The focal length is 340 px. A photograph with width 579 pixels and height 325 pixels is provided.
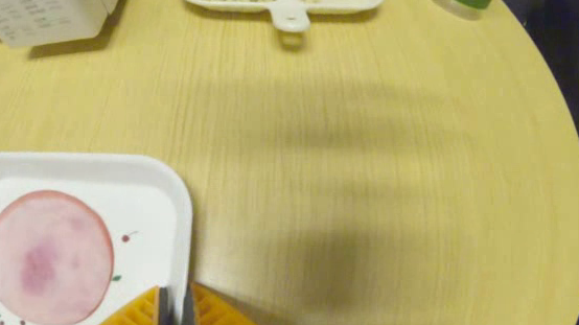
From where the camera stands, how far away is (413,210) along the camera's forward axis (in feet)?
0.544

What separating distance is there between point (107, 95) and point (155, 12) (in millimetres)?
88

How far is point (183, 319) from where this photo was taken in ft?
0.354

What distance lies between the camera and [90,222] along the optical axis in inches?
5.49

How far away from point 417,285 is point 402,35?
7.02 inches

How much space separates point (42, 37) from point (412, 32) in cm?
26.0

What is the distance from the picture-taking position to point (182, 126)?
171 mm

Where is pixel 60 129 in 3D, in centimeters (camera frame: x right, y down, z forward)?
(-13.4, -2.4, 16.3)

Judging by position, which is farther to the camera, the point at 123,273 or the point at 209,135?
the point at 209,135

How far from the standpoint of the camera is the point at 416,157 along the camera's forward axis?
0.178 metres

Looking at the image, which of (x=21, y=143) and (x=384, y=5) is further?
(x=384, y=5)

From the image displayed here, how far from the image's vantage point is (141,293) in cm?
13.2

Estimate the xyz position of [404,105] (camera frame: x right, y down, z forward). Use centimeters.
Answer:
(7.2, -3.7, 19.1)

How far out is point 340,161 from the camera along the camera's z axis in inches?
6.78

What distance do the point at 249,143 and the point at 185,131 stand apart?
3.5 centimetres

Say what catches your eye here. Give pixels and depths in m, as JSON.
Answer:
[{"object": "white square plate", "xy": [160, 181], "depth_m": 0.148}, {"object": "desk", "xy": [348, 176], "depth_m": 0.170}, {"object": "round pink slice", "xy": [48, 257], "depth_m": 0.127}]

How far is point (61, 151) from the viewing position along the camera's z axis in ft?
0.517

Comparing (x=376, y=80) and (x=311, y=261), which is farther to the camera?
(x=376, y=80)
